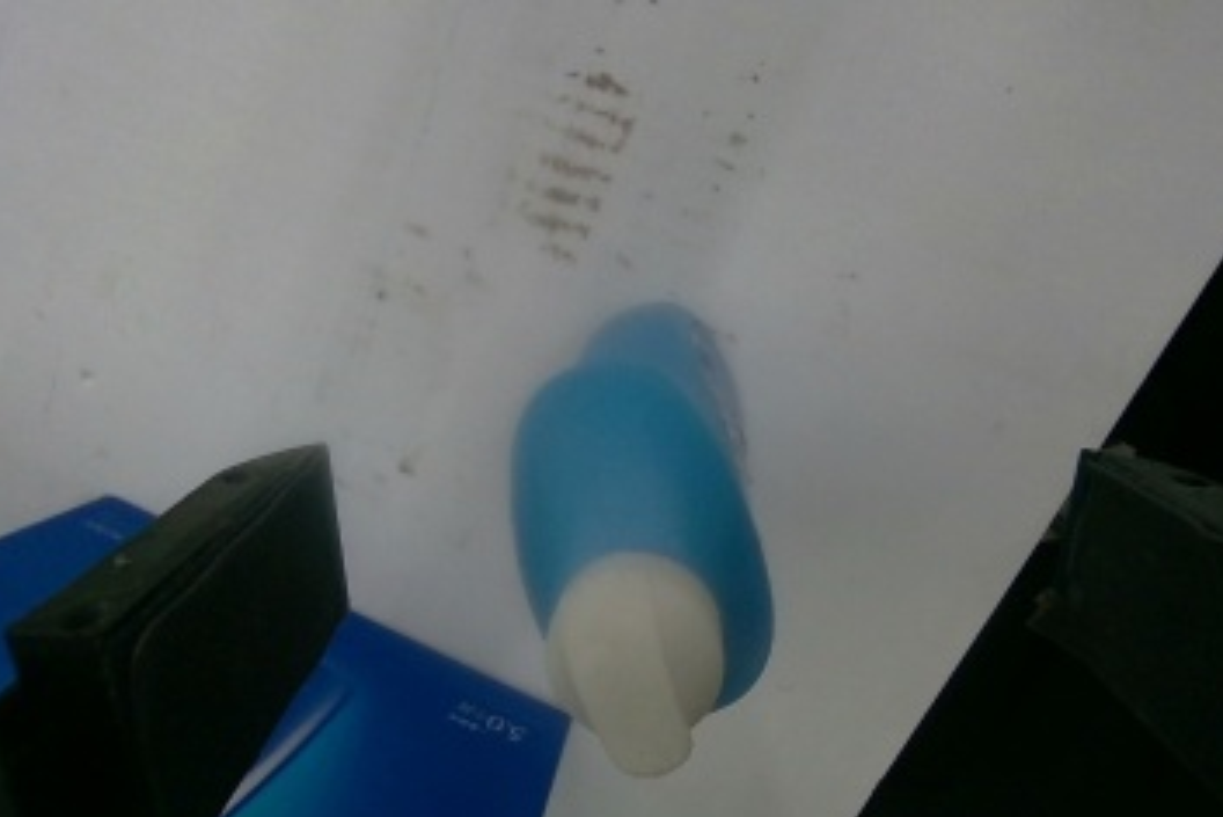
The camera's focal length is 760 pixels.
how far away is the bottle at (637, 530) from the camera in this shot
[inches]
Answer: Approximately 5.8 inches.
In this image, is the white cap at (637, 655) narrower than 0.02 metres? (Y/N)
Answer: N.
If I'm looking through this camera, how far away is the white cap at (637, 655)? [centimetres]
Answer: Approximately 12.7 centimetres.
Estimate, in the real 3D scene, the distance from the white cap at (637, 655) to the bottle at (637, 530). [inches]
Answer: Approximately 1.1 inches.
